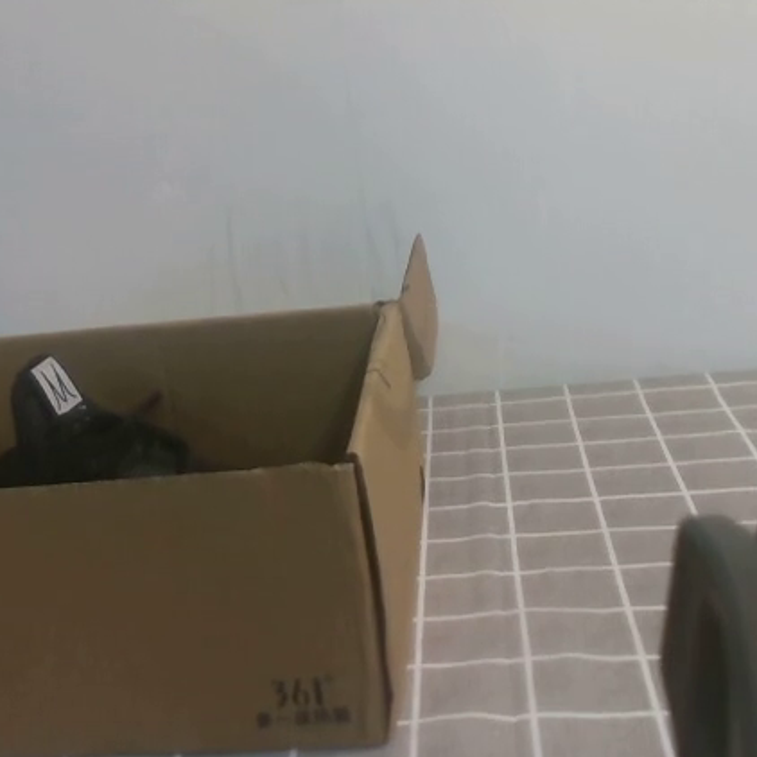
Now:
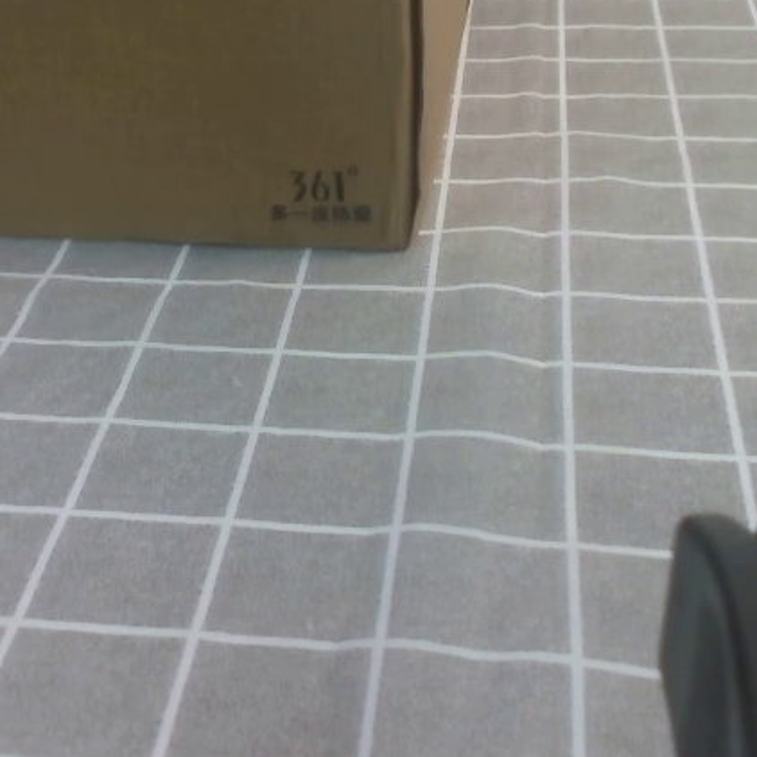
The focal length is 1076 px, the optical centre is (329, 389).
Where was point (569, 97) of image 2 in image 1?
[523, 573]
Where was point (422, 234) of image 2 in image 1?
[400, 724]
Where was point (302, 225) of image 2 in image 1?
[286, 728]
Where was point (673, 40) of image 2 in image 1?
[609, 510]
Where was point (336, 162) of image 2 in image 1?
[313, 672]
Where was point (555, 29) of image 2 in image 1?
[503, 506]
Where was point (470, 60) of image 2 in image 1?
[431, 540]
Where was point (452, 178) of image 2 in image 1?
[424, 662]
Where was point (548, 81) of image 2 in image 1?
[502, 558]
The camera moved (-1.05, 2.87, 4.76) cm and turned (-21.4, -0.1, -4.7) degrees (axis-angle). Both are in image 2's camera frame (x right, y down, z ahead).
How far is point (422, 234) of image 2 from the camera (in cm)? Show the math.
Match in image 1: (400, 724)
Lens distortion: small
Corrected for the turn = (400, 724) rotated by (21.4, 0.1, 4.7) degrees = (388, 317)
Disparity in y = 317 − 234 = 83 px
Pixels from centre = 317 − 389 = -72 px
Depth = (focal length × move down − pixels from centre × move ahead) / disparity = (1076 × 2.87 − (-72) × 4.76) / 83 = (3088.12 − (-342.72)) / 83 = 3430.84 / 83 = 41.3 cm
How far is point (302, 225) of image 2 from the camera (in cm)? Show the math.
Match in image 1: (286, 728)
Lens distortion: small
Corrected for the turn = (286, 728) rotated by (21.4, 0.1, 4.7) degrees = (279, 311)
Disparity in y = 311 − 225 = 86 px
Pixels from centre = 311 − 389 = -78 px
Depth = (focal length × move down − pixels from centre × move ahead) / disparity = (1076 × 2.87 − (-78) × 4.76) / 86 = (3088.12 − (-371.28)) / 86 = 3459.4 / 86 = 40.2 cm
